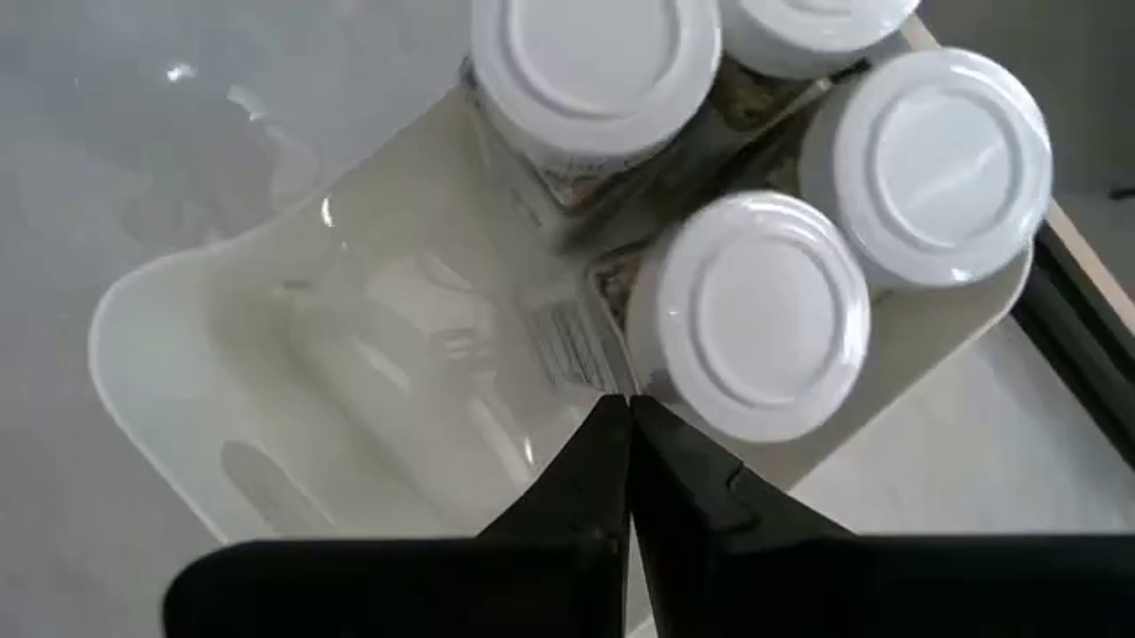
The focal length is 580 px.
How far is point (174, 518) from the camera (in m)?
0.21
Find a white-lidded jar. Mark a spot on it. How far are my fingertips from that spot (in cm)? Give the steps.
Where the fingertips would meet: pixel (632, 419), depth ≈ 10.9 cm
White-lidded jar: pixel (751, 303), depth ≈ 10.8 cm
Ahead = object depth − fingertip depth = 10.8 − 10.9 = -0.1 cm
Right of the fingertips ≈ 2.2 cm
Down from the fingertips ≈ -2.2 cm
Distance = √(ahead² + right² + down²) = √((-0.1)² + 2.2² + (-2.2)²) = 3.1 cm
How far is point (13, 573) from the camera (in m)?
0.20
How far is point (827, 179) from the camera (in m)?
0.11
